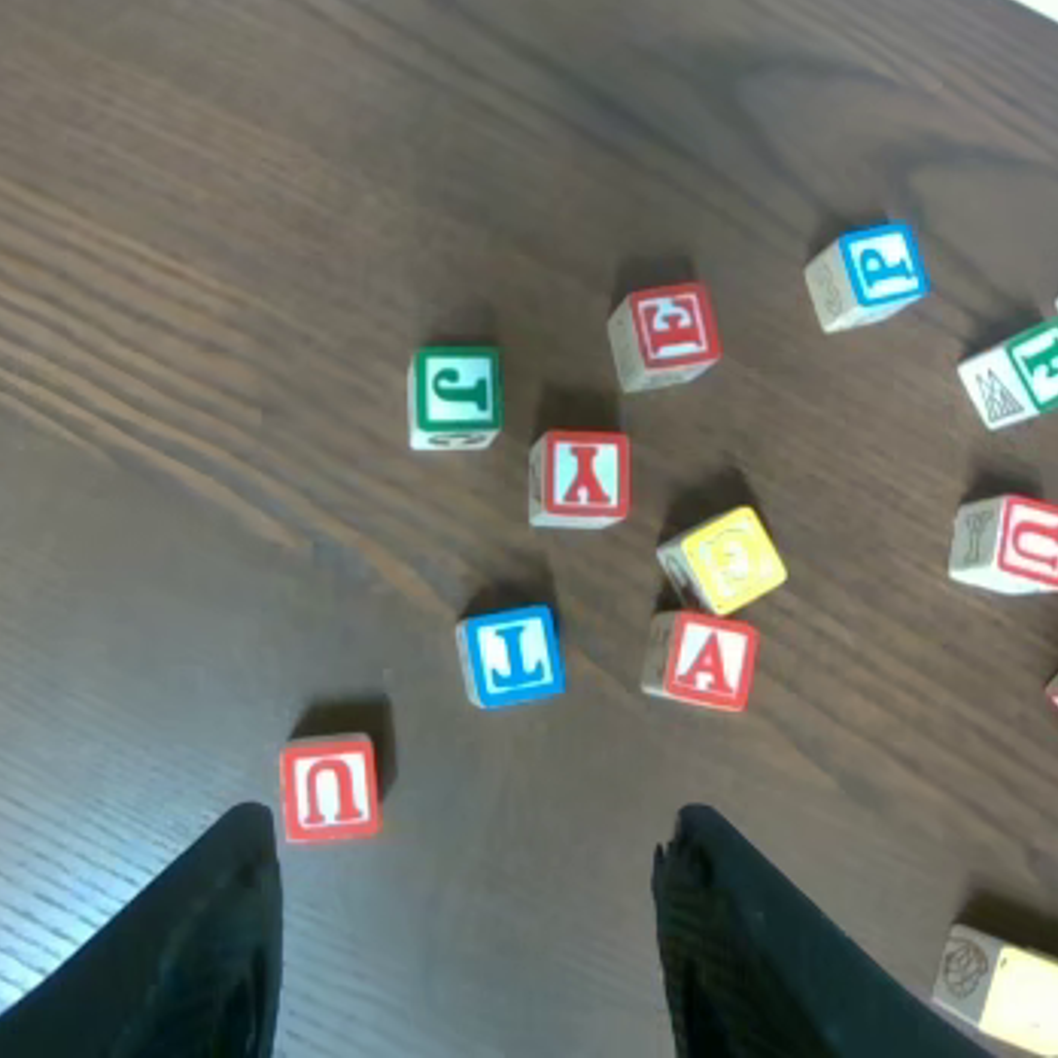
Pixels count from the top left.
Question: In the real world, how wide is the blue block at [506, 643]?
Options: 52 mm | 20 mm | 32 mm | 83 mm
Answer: 32 mm

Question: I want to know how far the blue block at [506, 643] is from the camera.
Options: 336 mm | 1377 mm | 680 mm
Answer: 336 mm

